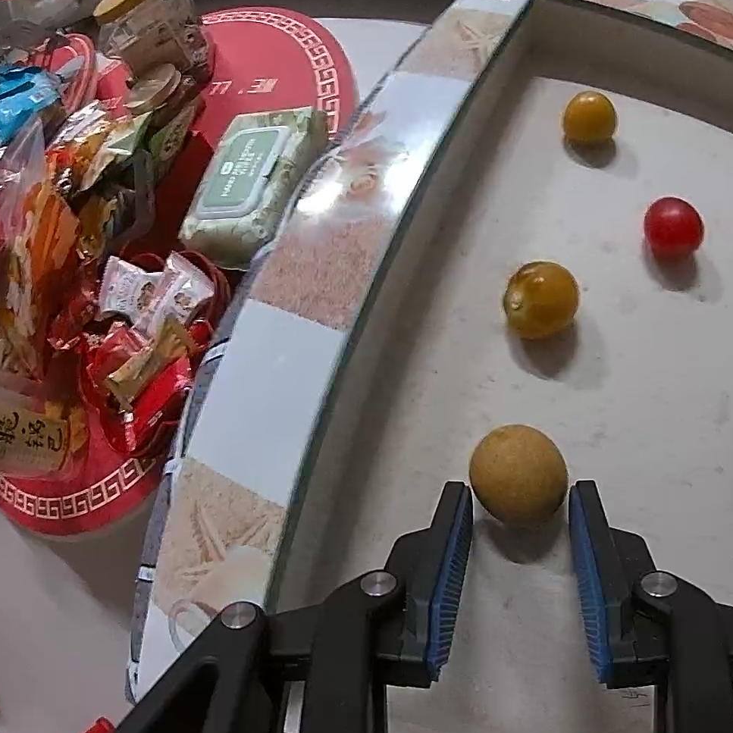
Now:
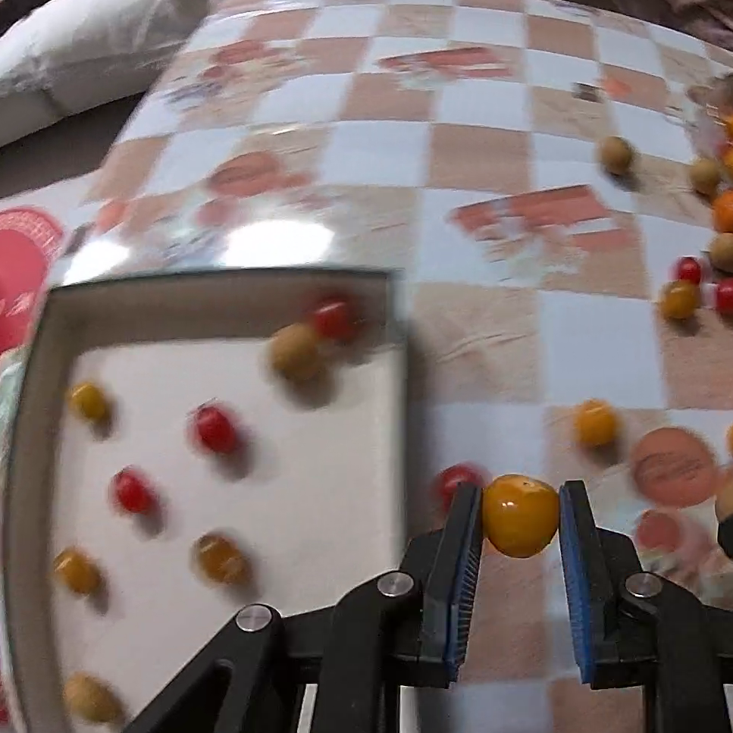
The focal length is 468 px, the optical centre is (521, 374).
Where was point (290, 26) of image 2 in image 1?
out of view
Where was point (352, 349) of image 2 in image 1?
out of view
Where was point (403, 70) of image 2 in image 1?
out of view
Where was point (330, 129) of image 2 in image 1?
out of view
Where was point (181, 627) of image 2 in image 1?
[695, 412]
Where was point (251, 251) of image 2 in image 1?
out of view
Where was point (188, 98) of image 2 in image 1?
out of view
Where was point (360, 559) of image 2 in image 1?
out of view
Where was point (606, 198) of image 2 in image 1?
out of view
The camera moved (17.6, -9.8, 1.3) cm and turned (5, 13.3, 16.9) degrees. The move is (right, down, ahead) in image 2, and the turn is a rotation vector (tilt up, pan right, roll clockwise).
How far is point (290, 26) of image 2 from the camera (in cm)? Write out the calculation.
Same point in image 1: out of view, so can't triangulate
Estimated depth ≈ 29.9 cm
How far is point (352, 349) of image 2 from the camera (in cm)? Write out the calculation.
Same point in image 1: out of view, so can't triangulate
Estimated depth ≈ 21.0 cm
